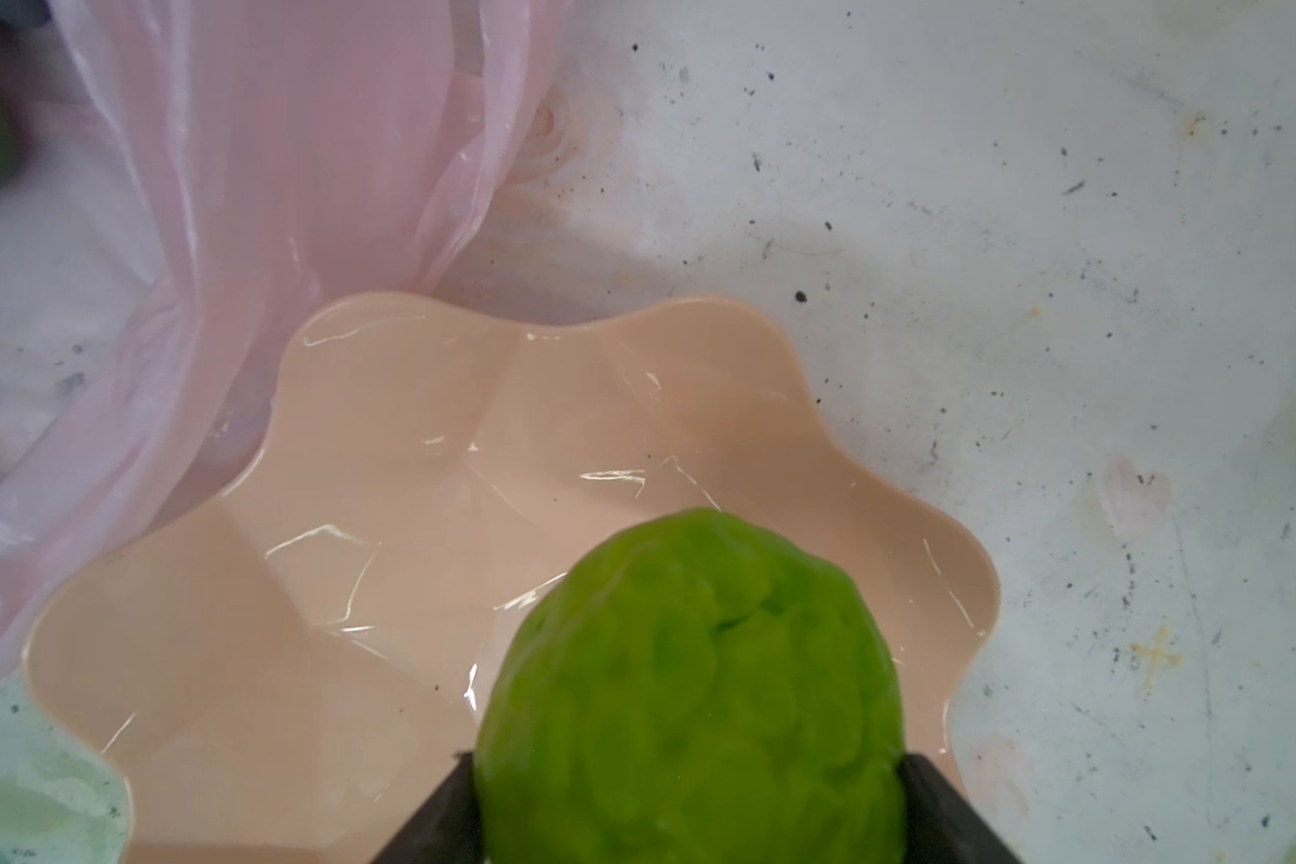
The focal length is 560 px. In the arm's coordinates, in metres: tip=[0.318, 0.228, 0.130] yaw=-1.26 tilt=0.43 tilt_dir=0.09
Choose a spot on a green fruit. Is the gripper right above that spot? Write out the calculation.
Green fruit: pixel (689, 747)
Where the gripper would land: (686, 788)
Error right in the image ≈ -0.002 m
Error up in the image ≈ 0.017 m
Image right, in the arm's axes = (cos(yaw), sin(yaw)) = (cos(-1.26), sin(-1.26)) = (0.306, -0.952)
Image up, in the arm's axes = (-sin(yaw), cos(yaw)) = (0.952, 0.306)
Move = error right * image right + error up * image up = -0.002 * (0.306, -0.952) + 0.017 * (0.952, 0.306) = (0.016, 0.007) m
New position = tip + move = (0.318, 0.228) + (0.016, 0.007) = (0.334, 0.235) m
Length of the move = sqrt(0.016^2 + 0.007^2) = 0.017 m
Lined up (within 0.02 m)? 0.017 < 0.02, so yes
